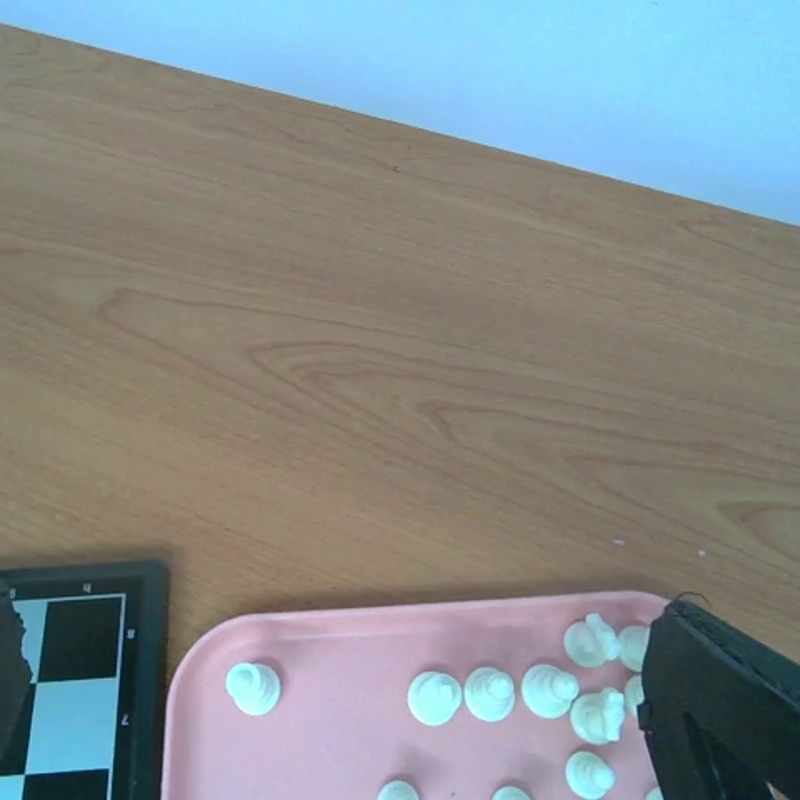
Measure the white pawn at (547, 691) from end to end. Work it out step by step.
Physical span ≈ 1.9 cm
Edges: (537, 715), (557, 670)
Span in the image = sqrt((557 - 537)^2 + (715 - 670)^2) = 49 px
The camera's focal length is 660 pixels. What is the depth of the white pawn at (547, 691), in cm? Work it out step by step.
Distance = focal length * physical span / span in the image = 660 * 1.9 / 49 = 25.6 cm
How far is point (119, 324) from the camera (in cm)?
35.7
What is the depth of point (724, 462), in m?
0.307
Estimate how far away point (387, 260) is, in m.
0.372
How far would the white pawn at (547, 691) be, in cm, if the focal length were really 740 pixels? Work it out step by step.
Distance = focal length * physical span / span in the image = 740 * 1.9 / 49 = 28.7 cm
